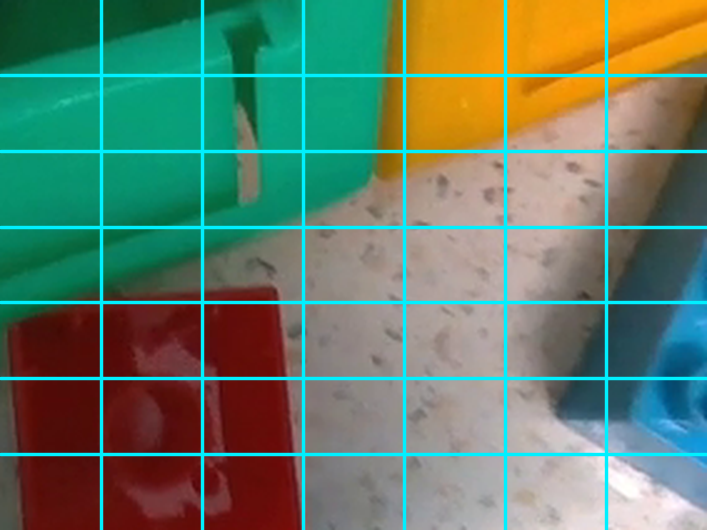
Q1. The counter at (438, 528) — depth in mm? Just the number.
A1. 143

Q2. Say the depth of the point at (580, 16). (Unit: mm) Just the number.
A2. 115

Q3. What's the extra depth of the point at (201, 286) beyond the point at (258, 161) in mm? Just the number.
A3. 34

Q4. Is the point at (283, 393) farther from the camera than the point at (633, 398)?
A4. No.

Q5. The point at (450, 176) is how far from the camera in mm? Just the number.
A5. 151

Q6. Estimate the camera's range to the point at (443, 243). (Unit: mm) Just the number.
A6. 150

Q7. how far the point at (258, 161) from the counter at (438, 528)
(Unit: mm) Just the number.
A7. 68

